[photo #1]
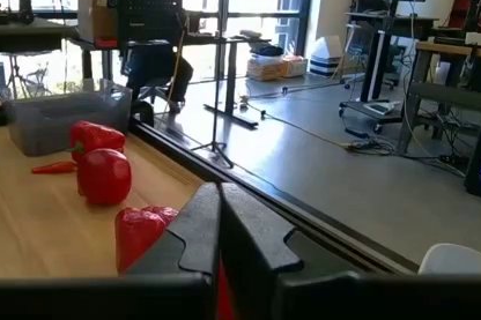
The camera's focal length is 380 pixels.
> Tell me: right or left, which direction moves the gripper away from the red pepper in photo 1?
right
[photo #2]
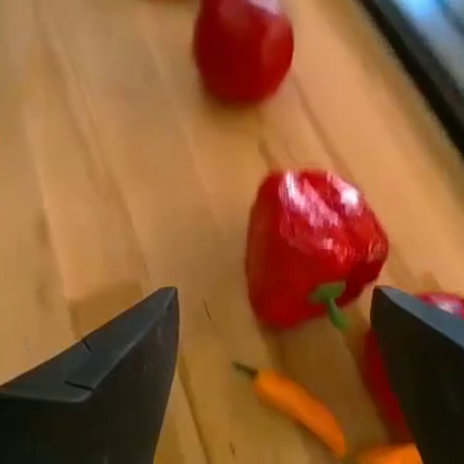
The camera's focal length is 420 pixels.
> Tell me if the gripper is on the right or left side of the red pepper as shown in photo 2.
left
